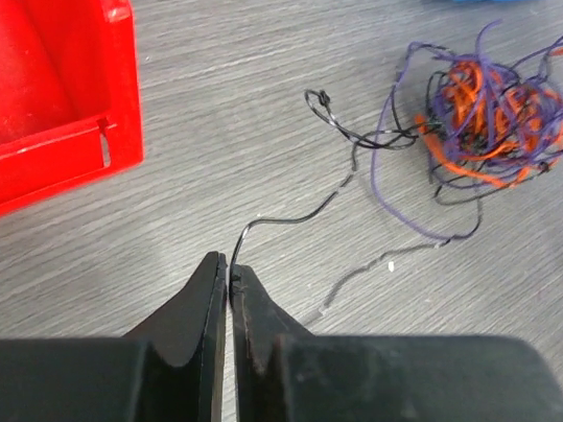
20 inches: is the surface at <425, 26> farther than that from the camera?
no
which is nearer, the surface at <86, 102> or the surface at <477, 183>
the surface at <86, 102>
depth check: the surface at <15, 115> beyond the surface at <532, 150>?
no
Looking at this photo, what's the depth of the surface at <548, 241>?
14.7 inches
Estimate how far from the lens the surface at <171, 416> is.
1.9 inches
